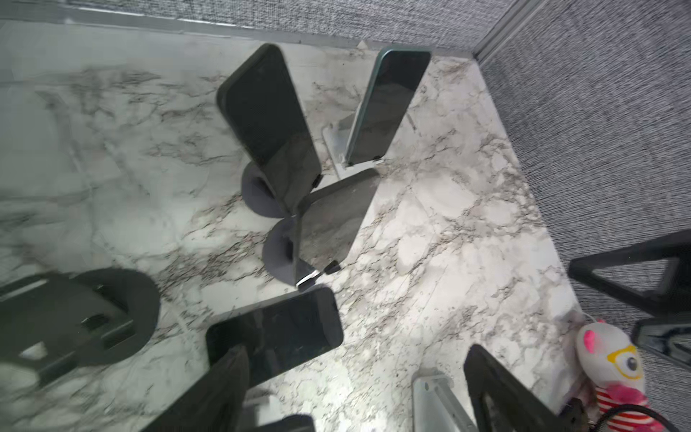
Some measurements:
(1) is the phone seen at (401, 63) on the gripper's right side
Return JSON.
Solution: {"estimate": true}
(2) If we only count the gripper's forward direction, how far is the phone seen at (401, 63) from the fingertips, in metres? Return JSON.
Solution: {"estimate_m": 0.227}
